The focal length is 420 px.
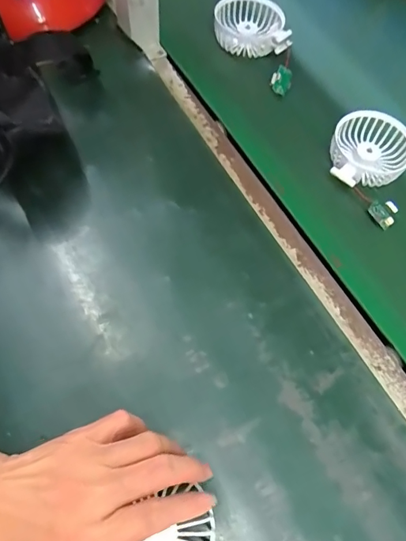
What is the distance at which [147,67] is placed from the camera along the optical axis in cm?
51.5

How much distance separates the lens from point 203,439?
33.8 cm

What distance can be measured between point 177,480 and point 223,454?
2.91 inches

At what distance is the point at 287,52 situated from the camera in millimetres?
538

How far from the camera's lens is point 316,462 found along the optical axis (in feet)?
1.075

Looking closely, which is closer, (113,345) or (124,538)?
(124,538)

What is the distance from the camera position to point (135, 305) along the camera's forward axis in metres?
0.386

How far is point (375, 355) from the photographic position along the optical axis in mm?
376

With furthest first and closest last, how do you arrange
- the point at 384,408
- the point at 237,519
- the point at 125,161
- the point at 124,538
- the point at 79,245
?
the point at 125,161 → the point at 79,245 → the point at 384,408 → the point at 237,519 → the point at 124,538

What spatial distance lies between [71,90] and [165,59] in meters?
0.125

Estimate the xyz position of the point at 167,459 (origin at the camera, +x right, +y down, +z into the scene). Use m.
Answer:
(-0.023, 0.123, 0.265)

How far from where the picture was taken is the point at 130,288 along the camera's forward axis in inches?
15.54

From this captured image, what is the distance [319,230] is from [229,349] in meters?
0.217

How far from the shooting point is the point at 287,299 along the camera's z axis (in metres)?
0.387

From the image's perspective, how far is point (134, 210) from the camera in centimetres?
43.2

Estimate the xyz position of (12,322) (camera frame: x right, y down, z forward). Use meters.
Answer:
(-0.171, 0.048, 0.377)

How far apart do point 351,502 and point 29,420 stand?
268mm

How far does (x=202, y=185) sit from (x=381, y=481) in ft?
1.032

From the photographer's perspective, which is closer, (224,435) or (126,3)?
(224,435)

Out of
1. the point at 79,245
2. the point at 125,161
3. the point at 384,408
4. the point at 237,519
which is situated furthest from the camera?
the point at 125,161

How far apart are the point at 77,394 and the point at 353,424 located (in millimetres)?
235

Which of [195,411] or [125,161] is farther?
[125,161]

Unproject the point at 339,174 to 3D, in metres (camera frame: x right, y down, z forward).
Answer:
(0.145, -0.101, 0.452)
